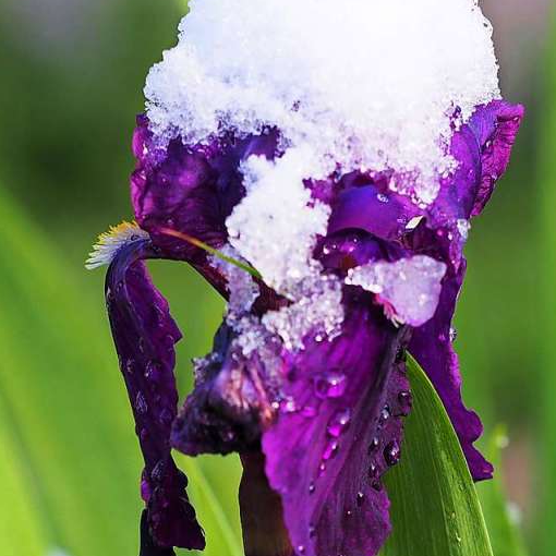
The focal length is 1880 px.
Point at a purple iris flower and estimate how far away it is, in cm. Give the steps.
Pixel: (314, 375)
Edges: (196, 545), (455, 117)
Apparent size = √((455 - 196)² + (545 - 117)²) = 500 px
Actual size ≈ 7.3 cm
Distance from the camera = focal length × actual size / apparent size = 1880 × 7.3 / 500 = 27.4 cm
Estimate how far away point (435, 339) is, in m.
0.293
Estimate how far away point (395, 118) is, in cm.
27.2
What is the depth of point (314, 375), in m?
0.270
